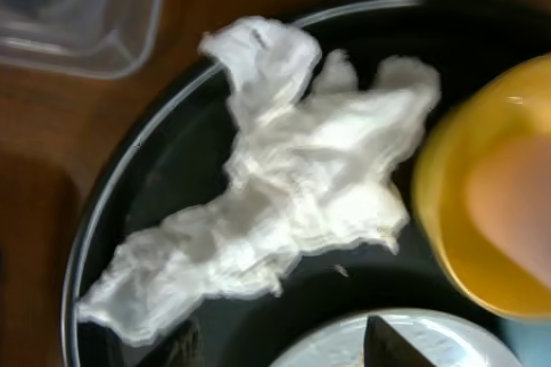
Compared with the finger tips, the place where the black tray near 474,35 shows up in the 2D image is higher.
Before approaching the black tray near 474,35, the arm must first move 98 mm right and 68 mm up.
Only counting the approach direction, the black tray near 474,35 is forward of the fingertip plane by 140 mm.
